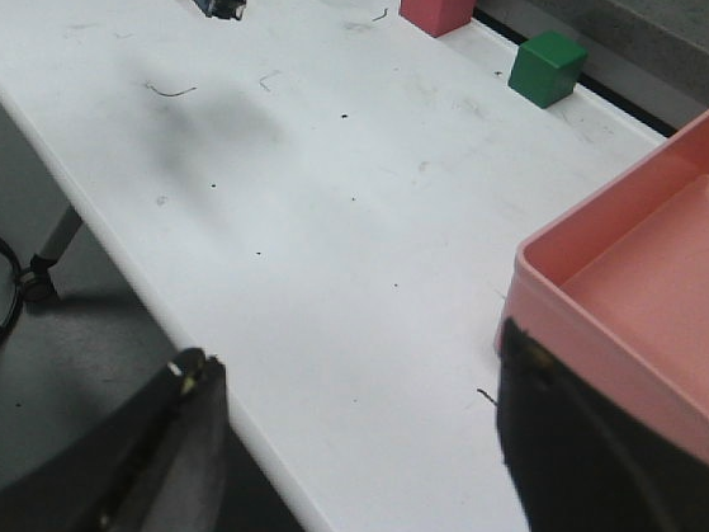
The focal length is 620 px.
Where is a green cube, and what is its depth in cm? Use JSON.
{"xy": [548, 64], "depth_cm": 59.5}
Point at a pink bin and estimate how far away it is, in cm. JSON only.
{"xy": [633, 288], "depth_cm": 48.1}
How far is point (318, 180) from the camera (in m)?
0.539
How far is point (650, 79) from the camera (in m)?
0.594
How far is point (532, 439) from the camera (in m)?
0.097
